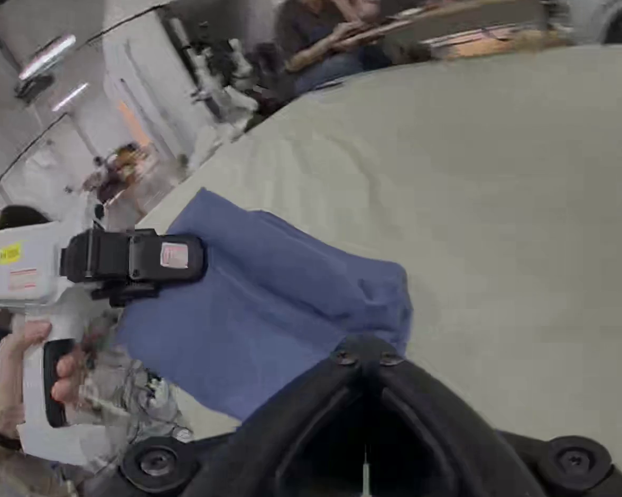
(1) Of the two, the point at (386, 150) and the point at (262, 2), which is closest to the camera?
Solution: The point at (386, 150)
(2) Depth reading at the point at (439, 355)?
Solution: ~20.3 centimetres
(3) At what distance from the camera does the point at (305, 200) appear?
Solution: ~47.8 centimetres
(4) Would you say the point at (446, 201) sits under 10 centimetres away from the camera? (Y/N)
Solution: N
(5) How far is the point at (259, 134) from me, looking through this camera?
Solution: ~96.3 centimetres
